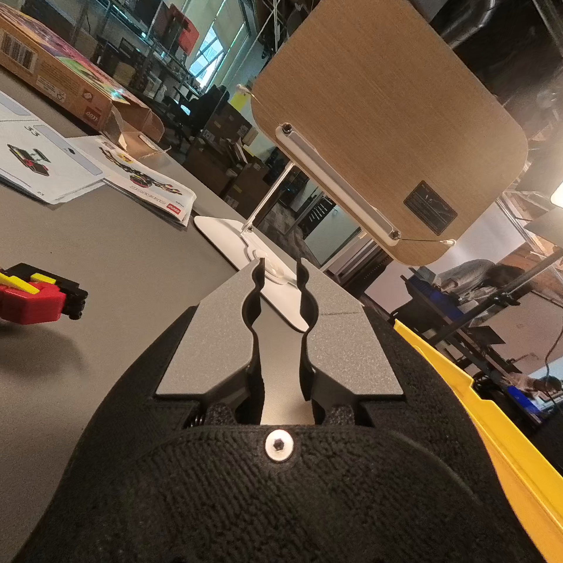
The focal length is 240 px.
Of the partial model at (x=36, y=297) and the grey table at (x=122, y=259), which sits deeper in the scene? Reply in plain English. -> Between the partial model at (x=36, y=297) and the grey table at (x=122, y=259), the more distant from the lens is the grey table.
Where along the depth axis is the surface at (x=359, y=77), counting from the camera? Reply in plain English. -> Seen from the camera, the surface at (x=359, y=77) lies at a depth of 30.1 centimeters.
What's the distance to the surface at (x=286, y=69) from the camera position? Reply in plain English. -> Along the camera's viewing axis, the surface at (x=286, y=69) is 29.8 centimeters out.
